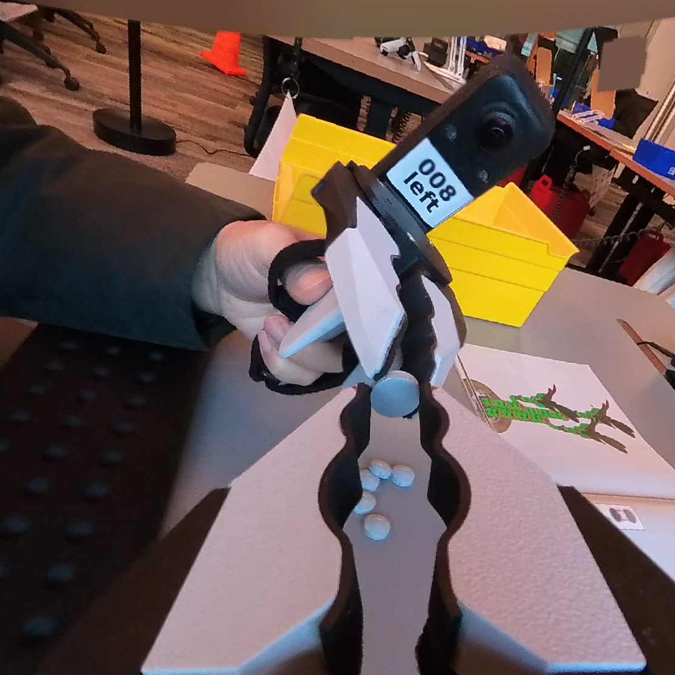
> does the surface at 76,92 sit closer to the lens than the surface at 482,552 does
no
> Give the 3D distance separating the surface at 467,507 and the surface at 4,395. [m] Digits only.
0.268
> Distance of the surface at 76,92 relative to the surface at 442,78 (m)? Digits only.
2.309
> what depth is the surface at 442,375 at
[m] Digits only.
0.172
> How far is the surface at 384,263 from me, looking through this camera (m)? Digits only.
0.191
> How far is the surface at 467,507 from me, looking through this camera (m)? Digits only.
0.082
